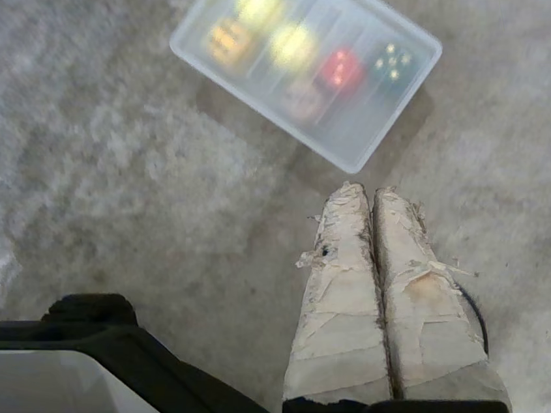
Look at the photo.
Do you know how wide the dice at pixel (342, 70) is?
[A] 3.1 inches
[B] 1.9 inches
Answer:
[B] 1.9 inches
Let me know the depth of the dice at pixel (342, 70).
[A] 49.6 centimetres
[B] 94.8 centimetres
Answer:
[A] 49.6 centimetres
